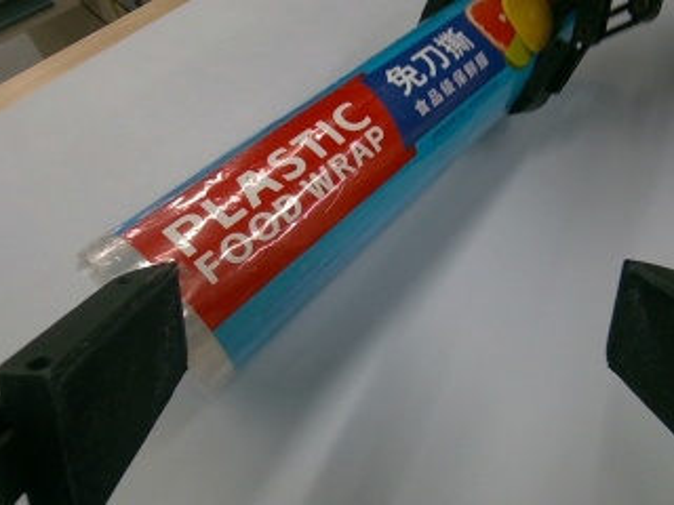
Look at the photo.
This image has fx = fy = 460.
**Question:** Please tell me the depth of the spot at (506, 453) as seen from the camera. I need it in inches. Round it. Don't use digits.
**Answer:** six inches

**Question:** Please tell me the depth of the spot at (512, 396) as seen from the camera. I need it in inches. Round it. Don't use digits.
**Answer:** seven inches

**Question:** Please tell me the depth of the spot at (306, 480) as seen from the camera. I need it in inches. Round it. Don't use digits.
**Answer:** six inches

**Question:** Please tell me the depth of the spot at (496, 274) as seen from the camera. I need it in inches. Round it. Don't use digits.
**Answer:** eight inches

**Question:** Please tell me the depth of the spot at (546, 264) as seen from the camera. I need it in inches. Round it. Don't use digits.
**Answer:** eight inches

